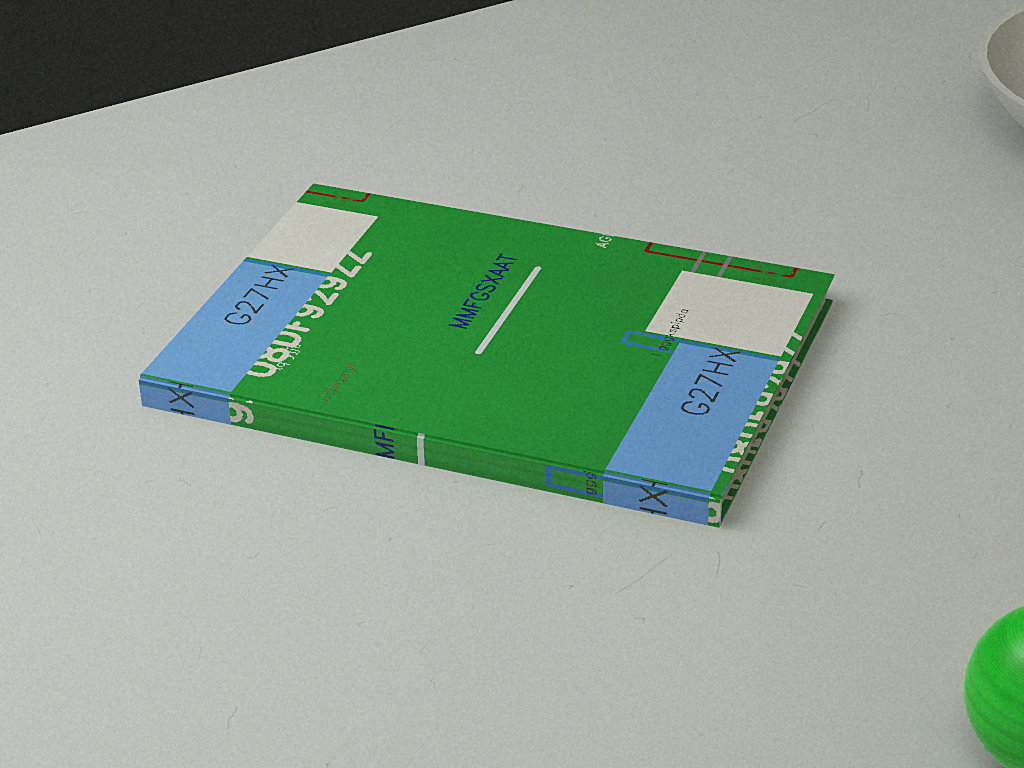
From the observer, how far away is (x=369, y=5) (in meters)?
2.431

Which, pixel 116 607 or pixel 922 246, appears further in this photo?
pixel 922 246

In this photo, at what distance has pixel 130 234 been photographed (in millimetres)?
785

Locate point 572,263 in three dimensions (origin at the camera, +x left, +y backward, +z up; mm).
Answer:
(-19, -744, 38)

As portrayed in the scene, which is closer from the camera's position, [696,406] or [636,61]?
[696,406]

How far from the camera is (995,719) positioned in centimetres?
54.6

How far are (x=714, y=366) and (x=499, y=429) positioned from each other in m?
0.069

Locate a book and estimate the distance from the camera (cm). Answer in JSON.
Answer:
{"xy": [500, 350], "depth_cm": 70.4}

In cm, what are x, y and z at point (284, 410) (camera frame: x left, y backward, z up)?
(6.5, -68.3, -0.8)

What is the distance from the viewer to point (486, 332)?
2.337ft

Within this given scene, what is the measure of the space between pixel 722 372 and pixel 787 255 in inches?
3.43

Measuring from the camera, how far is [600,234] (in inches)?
29.86

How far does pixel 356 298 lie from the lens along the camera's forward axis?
0.730m

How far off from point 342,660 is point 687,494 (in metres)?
0.107

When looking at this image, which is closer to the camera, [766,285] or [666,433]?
[666,433]

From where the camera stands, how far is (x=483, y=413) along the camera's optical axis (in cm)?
67.7

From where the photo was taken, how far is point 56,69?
2325mm

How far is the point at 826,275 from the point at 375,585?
0.624 ft
